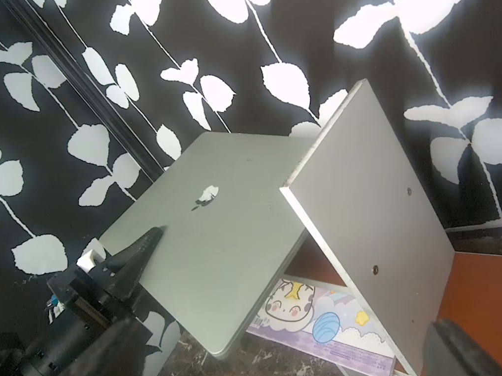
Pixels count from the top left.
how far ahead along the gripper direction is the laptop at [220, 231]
approximately 7.4 inches

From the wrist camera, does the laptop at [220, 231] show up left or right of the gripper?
left

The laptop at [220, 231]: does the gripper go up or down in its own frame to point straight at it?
down

